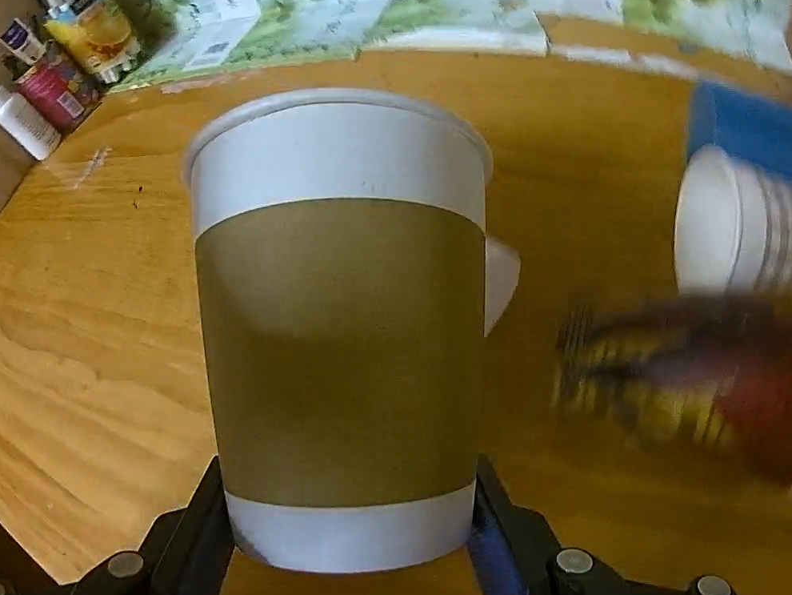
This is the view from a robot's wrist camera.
A helper must lay a rope straight from the camera to one object. Which requires the longest rope, the brown-sleeved paper cup seen at <337, 205> or the white cup seen at <746, 231>?
Options: the white cup | the brown-sleeved paper cup
the white cup
If both were identical tools, which would look smaller to this wrist camera, the white cup seen at <746, 231> or the brown-sleeved paper cup seen at <337, 205>?
Options: the white cup | the brown-sleeved paper cup
the white cup
If the image were flipped so that up becomes down, which side of the brown-sleeved paper cup seen at <337, 205> would the blue cup seen at <750, 129> be on, left or right?
Options: left | right
right
Turn the image a quarter turn anticlockwise: which of the blue cup seen at <750, 129> or the white cup seen at <746, 231> is then nearer the left-hand edge?
Options: the blue cup | the white cup
the blue cup
A tool is carried from the white cup seen at <746, 231> straight over to the brown-sleeved paper cup seen at <337, 205>. Does it head left or right in the picture?
Options: left | right
left
